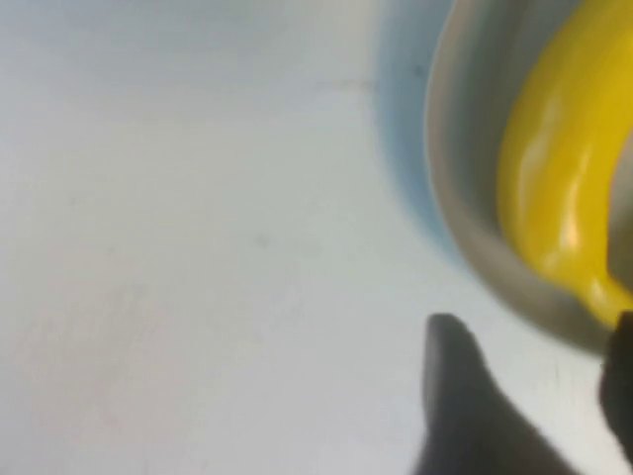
In the real scene, the spot at pixel (596, 50) and the spot at pixel (448, 315) are separated by 0.112 m, point to point.
In the real scene, the spot at pixel (325, 405) and the spot at pixel (394, 231) are separated by 0.081 m, point to point.
In the real scene, the spot at pixel (266, 172) and the spot at pixel (344, 386) are separated by 0.096 m, point to point.
The image puts the spot at pixel (266, 172) at a depth of 0.237 m.
The spot at pixel (325, 405) sits 0.258 m from the camera.
Depth comparison of the spot at pixel (448, 315) and the spot at pixel (596, 50): the farther is the spot at pixel (448, 315).
